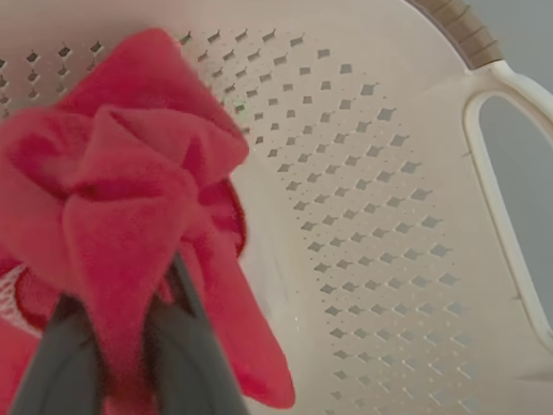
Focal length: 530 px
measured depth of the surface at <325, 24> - 18.8 cm
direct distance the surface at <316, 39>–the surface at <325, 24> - 0.8 cm
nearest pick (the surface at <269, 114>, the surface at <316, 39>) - The surface at <316, 39>
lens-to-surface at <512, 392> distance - 21.3 cm
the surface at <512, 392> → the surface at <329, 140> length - 11.2 cm
